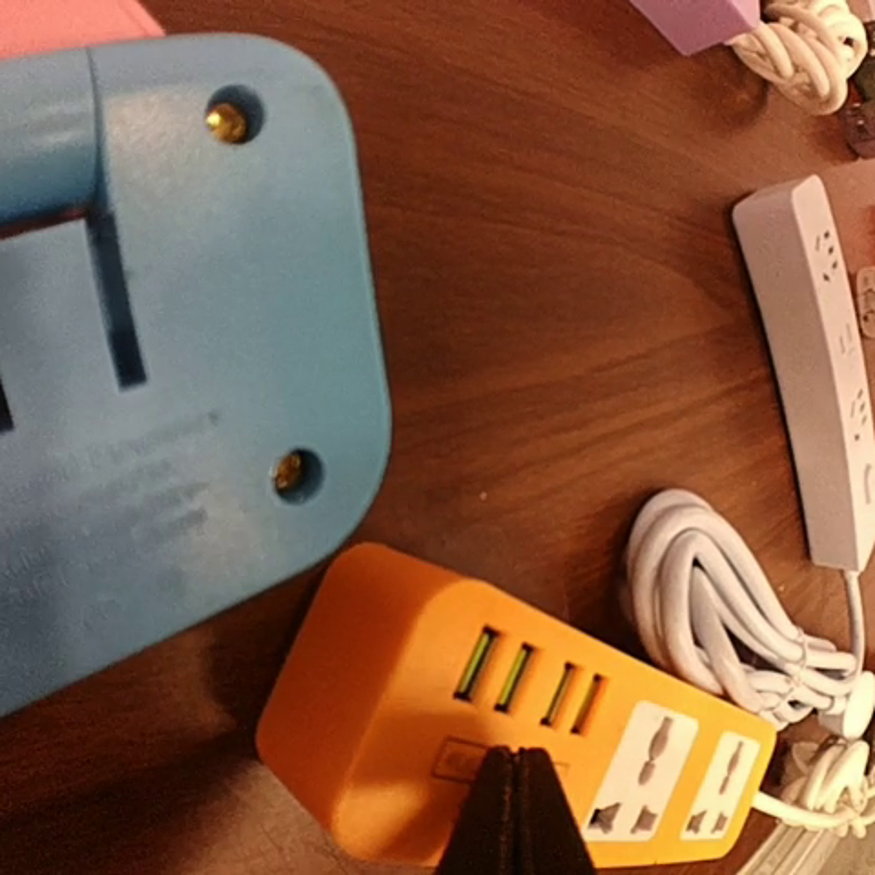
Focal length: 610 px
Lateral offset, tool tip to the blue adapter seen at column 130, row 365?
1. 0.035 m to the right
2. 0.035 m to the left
2
